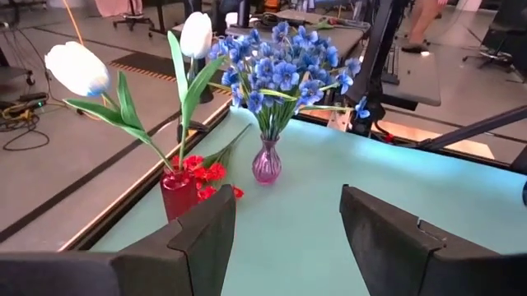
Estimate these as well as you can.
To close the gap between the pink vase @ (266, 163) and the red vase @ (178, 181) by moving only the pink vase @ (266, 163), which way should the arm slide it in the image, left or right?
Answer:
left
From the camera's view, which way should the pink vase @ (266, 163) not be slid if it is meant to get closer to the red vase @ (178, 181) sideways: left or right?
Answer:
right
